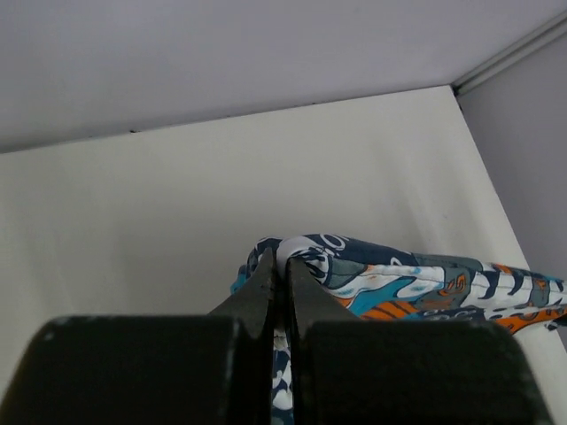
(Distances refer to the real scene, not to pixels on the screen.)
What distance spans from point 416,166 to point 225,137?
33.3 cm

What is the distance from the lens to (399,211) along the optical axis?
0.53 m

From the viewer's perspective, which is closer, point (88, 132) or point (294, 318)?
point (294, 318)

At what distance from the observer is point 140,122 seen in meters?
0.36

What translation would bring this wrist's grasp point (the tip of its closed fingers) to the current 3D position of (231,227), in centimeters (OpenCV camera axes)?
(-6.0, -0.6, 23.7)

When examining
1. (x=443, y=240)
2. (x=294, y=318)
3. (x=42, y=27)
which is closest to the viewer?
(x=294, y=318)

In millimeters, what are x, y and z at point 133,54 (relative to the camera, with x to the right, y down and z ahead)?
(-115, -122, 258)

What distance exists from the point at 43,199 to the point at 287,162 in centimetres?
26.4

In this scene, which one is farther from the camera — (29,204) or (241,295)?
(29,204)

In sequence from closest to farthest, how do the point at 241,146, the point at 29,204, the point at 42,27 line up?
the point at 42,27, the point at 29,204, the point at 241,146

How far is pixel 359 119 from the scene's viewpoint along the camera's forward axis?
21.06 inches

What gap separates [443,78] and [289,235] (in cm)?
47.4

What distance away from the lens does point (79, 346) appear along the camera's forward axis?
0.112 feet

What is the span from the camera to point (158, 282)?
0.34 meters

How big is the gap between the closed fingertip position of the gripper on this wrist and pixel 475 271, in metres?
0.13

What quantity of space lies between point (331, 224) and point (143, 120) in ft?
0.83

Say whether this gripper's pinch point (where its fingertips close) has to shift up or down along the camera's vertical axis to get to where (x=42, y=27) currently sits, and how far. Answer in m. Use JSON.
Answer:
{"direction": "up", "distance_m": 0.131}

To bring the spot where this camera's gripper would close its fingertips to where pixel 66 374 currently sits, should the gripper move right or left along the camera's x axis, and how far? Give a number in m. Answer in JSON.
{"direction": "left", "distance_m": 0.019}

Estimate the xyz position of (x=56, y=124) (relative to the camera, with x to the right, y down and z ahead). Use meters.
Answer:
(-0.207, -0.083, 0.309)

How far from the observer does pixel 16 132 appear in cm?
29.7

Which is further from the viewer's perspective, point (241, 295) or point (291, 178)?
point (291, 178)

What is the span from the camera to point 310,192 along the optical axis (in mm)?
452

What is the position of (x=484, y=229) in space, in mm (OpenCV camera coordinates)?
(355, 23, 624)

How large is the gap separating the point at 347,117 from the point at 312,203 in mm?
163

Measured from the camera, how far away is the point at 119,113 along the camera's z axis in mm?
332

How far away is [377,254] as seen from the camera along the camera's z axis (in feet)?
0.54

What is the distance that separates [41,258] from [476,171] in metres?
0.69
